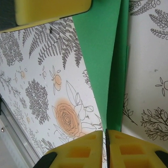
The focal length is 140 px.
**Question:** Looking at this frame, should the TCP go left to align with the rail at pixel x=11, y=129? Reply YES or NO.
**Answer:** YES.

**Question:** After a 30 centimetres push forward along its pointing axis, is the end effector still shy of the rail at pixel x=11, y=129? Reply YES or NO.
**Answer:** NO.

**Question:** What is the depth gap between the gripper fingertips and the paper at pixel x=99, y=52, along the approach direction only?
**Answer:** 1.1 inches.

